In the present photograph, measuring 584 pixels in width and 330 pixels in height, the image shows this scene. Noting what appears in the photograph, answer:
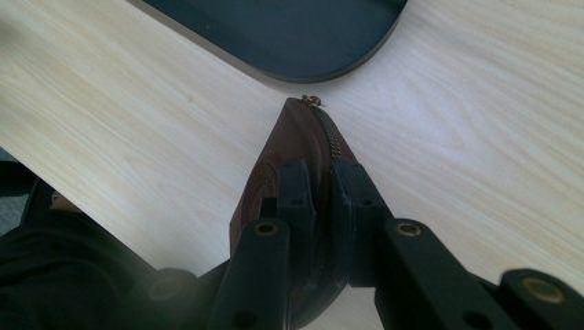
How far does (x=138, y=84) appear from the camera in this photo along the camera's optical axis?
264 millimetres

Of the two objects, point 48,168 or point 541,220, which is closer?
point 541,220

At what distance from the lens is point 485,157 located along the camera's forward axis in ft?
0.728

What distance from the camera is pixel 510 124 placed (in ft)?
0.711

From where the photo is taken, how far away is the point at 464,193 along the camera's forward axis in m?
0.227

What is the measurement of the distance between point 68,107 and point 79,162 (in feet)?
0.171

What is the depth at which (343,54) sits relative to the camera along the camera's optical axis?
0.758 feet

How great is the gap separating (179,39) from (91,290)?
27.5 cm

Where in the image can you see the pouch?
(303,134)

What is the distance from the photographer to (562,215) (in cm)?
21.7

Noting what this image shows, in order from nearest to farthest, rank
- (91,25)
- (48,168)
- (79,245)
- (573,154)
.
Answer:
1. (573,154)
2. (91,25)
3. (48,168)
4. (79,245)

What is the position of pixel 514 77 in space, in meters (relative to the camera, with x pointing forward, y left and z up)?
(0.213, -0.160, 0.063)

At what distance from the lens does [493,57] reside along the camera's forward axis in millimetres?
214

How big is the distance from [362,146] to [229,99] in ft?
0.382

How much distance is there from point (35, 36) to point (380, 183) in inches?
13.35

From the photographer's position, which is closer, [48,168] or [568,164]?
[568,164]

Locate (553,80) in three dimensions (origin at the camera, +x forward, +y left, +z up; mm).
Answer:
(209, -184, 59)

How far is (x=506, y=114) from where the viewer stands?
0.216 metres
